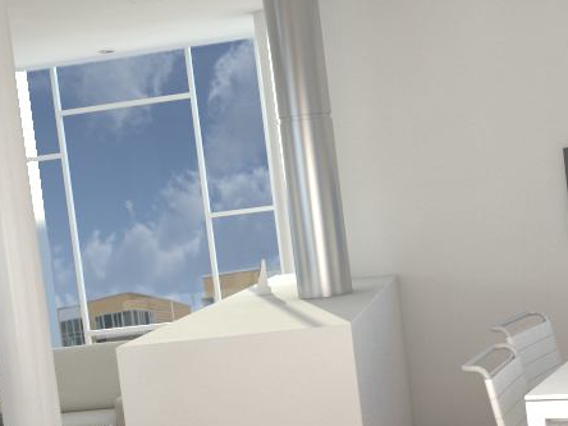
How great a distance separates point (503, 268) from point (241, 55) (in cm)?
350

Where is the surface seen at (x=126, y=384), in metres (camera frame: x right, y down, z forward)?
(-0.50, 0.54, 3.55)

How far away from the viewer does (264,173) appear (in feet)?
26.2

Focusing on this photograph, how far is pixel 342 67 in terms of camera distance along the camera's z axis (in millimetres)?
5302

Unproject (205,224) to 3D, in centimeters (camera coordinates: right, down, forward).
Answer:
(-56, 8, 807)

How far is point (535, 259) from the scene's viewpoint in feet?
16.2

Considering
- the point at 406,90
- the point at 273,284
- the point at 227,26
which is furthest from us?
the point at 227,26

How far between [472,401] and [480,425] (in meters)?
0.11

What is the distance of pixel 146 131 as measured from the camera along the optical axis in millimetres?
8131

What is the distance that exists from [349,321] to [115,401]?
2590 mm

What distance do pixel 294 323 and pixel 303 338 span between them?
20 cm

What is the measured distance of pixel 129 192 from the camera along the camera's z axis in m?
8.17

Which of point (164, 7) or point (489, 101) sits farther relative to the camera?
point (164, 7)

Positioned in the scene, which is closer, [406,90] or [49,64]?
[406,90]

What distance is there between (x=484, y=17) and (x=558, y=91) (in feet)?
1.53

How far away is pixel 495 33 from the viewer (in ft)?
16.3

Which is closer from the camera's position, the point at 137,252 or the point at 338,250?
the point at 338,250

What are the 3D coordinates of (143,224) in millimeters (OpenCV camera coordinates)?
(-1005, 84, 8149)

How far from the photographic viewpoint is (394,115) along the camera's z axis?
17.1ft

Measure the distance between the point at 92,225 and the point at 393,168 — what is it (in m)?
3.56

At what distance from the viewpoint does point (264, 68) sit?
6.89 m

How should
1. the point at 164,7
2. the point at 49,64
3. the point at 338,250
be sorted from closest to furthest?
the point at 338,250 < the point at 164,7 < the point at 49,64

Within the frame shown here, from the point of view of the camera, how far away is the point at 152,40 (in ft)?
24.7
